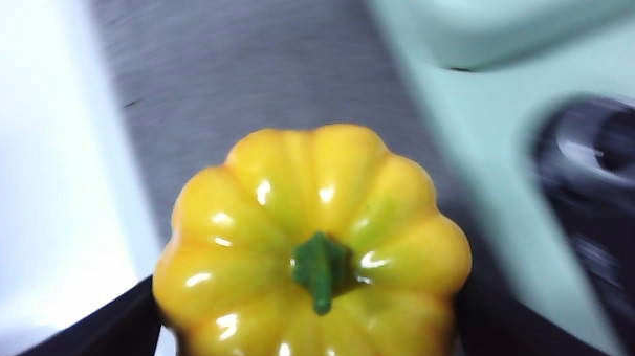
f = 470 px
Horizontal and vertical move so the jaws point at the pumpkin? Right: 0 mm, up: 17 mm.
